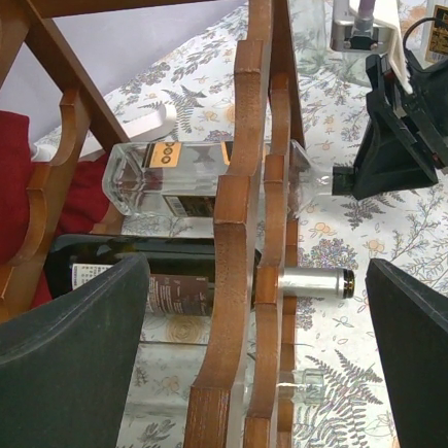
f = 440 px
Would 'it's to the right of the wine bottle at (82, 254)' be a correct hint for locating the black cap at (344, 172) in this photo?
Answer: yes
Suppose the wine bottle at (82, 254) is moved to where the black cap at (344, 172) now sits. Which way does it go in the image, right or left?
Answer: right
